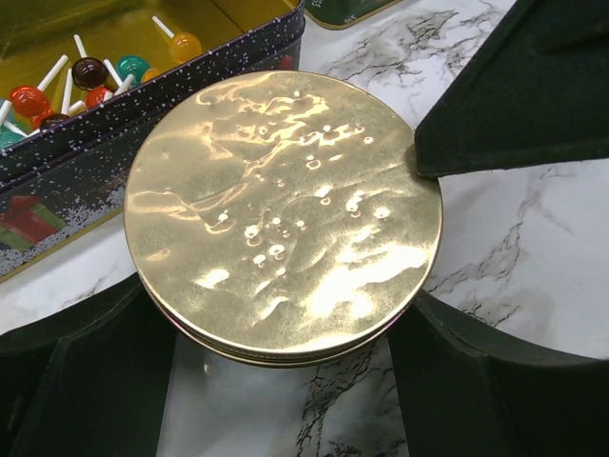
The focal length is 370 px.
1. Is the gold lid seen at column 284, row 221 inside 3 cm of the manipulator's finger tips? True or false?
false
